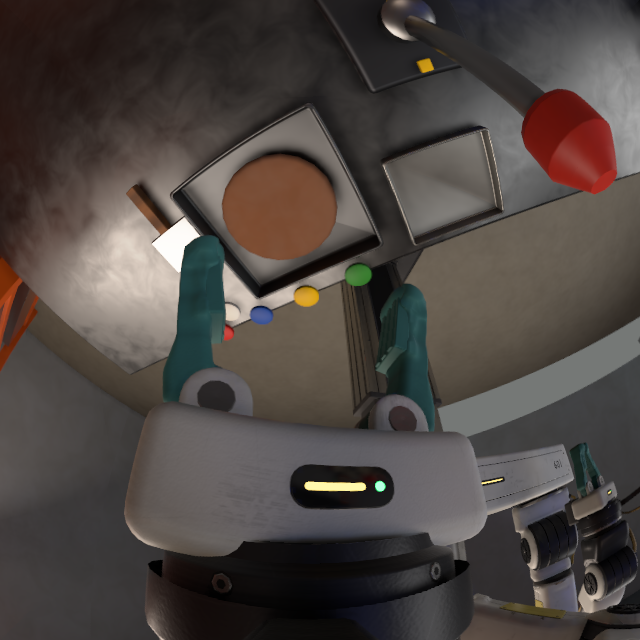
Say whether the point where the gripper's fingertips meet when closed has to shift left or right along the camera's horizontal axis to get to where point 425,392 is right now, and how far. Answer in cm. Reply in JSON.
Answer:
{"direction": "right", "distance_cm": 3.9}

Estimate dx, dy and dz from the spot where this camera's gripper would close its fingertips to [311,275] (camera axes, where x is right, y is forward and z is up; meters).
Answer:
(-0.008, 0.300, 0.048)

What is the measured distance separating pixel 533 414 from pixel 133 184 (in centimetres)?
456.8

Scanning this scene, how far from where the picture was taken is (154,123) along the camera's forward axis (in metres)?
0.271

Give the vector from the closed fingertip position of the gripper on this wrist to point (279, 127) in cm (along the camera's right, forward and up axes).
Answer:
(-4.5, 17.1, 21.9)

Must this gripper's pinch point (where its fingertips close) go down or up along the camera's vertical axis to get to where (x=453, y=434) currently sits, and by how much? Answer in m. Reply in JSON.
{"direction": "down", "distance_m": 0.045}

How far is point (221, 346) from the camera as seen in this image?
191.2 centimetres

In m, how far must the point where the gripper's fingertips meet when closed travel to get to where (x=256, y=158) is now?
0.286

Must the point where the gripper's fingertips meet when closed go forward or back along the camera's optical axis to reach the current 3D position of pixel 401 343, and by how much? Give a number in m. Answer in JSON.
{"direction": "back", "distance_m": 0.024}

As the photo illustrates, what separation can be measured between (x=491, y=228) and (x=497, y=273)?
1.100ft

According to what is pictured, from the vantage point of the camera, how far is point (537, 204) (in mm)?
352

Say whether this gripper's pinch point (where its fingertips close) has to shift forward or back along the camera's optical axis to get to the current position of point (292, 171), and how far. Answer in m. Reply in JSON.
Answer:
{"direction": "forward", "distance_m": 0.195}

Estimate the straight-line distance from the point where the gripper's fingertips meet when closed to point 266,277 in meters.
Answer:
0.352

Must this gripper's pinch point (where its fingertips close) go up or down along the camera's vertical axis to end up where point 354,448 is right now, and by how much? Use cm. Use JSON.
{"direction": "down", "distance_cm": 4.2}

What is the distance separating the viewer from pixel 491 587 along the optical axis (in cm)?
188.8

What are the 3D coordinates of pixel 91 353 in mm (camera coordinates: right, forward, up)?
(-2087, 2002, -306)

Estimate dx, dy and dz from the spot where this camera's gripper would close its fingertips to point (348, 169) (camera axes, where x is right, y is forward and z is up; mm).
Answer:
(39, 188, 163)

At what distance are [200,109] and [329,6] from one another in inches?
7.93

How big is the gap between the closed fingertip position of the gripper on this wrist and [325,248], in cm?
31.5

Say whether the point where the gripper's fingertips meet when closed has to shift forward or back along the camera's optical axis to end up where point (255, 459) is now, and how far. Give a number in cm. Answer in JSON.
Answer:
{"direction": "back", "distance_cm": 8.0}
